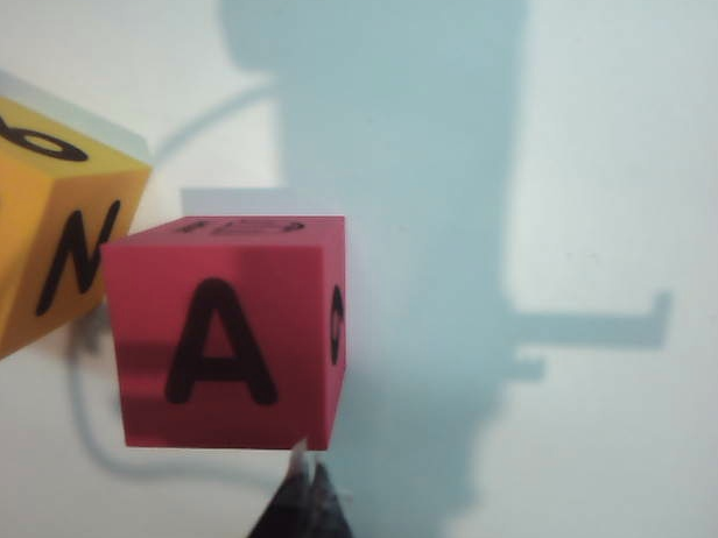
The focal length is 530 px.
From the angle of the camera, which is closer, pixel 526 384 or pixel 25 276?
pixel 25 276

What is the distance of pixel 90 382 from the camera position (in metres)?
0.185

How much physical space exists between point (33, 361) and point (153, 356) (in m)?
0.089

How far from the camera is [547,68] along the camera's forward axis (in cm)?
15.3

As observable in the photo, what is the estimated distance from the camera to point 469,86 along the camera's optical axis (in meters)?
0.155

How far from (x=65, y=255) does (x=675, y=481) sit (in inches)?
8.08

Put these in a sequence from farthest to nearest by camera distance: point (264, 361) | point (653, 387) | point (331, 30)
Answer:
point (653, 387) > point (331, 30) > point (264, 361)

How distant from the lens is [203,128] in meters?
0.163

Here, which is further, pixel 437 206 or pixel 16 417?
pixel 16 417

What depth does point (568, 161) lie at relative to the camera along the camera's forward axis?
159 mm

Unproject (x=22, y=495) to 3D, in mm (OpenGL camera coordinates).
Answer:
(-126, -85, -198)

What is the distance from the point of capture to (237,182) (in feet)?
0.544

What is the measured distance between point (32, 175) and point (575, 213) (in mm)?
145

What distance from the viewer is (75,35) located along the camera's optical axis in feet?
0.520

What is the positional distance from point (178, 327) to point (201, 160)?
0.064 metres

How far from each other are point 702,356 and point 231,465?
163mm

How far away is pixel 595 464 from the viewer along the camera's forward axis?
182 millimetres

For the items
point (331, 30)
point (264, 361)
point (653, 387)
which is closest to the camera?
point (264, 361)

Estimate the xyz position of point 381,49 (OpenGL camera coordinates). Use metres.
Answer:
(0.007, 0.064, -0.154)

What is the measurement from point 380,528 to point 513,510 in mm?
48

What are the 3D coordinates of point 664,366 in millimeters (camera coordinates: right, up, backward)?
(99, -32, -172)

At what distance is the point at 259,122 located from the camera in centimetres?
16.1
